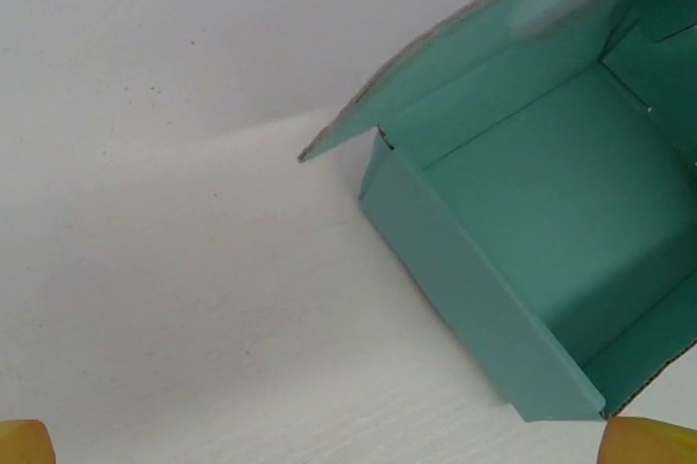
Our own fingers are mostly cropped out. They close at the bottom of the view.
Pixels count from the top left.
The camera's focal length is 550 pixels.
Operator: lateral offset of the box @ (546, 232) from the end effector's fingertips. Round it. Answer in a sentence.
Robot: The lateral shift required before the jaws line up with the box @ (546, 232) is 9 centimeters right.
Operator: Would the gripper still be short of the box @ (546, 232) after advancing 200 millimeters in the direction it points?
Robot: No.
